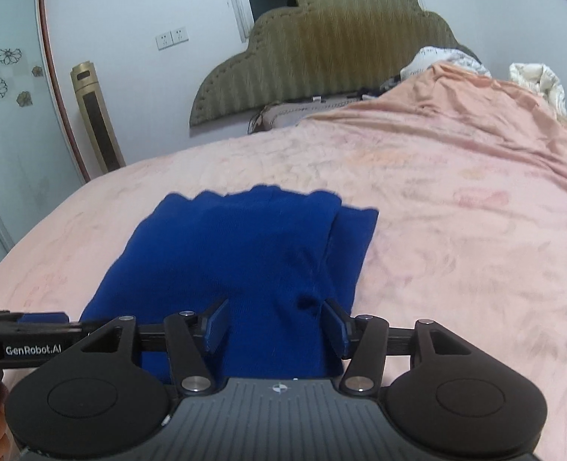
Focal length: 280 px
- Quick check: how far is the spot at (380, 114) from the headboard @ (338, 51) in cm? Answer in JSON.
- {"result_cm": 106.8}
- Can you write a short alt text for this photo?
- A robot gripper faces a blue cloth draped over something on a bed, with a padded headboard behind.
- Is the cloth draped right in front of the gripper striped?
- No, it's a plain solid colour.
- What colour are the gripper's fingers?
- Black.
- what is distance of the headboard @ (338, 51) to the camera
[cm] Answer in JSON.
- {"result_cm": 130.4}
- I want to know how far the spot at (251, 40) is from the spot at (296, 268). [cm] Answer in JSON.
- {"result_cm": 145.6}
